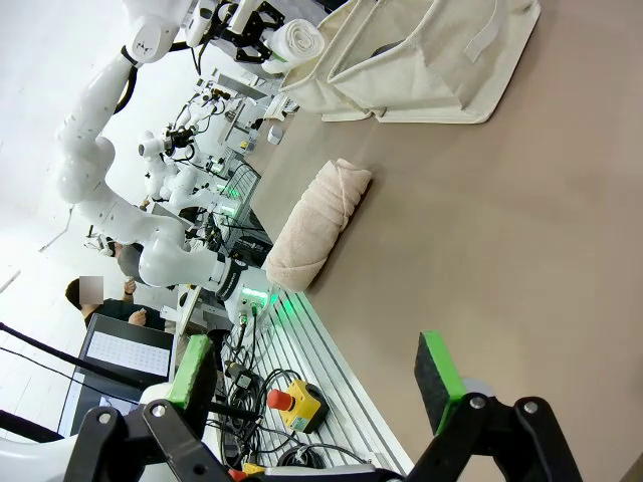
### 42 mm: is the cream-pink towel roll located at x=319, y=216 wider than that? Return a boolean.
true

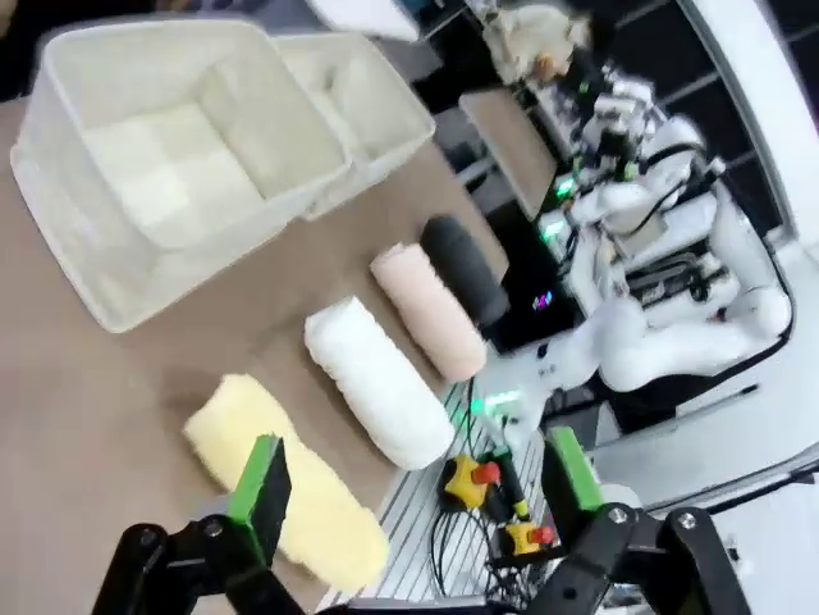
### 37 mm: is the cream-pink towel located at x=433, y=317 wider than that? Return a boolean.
true

